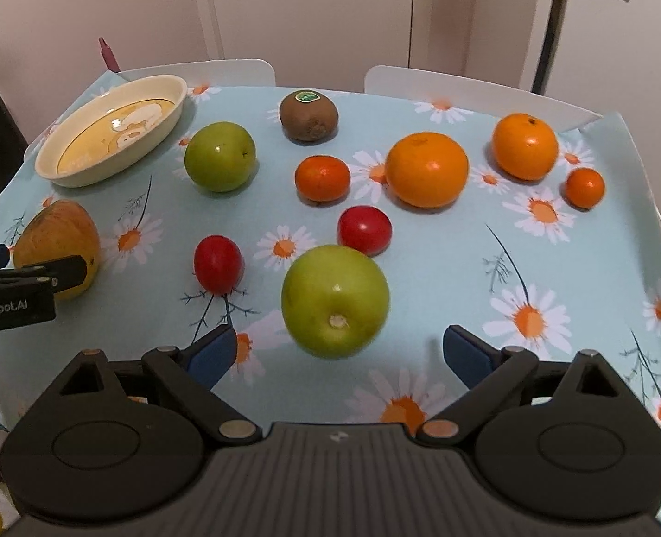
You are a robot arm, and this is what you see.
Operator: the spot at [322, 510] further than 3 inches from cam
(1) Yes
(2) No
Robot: (2)
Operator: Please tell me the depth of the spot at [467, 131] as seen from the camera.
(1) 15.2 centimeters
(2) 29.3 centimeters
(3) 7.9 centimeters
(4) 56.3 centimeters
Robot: (2)
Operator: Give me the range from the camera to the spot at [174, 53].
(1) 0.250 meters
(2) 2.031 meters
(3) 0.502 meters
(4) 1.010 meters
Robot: (4)
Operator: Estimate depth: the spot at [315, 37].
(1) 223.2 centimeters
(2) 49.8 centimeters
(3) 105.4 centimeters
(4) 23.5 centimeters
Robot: (3)
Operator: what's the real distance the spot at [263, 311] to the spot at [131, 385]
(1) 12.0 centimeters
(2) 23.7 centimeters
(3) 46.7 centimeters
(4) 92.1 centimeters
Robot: (1)
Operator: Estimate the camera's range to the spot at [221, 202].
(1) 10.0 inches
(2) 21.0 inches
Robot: (1)
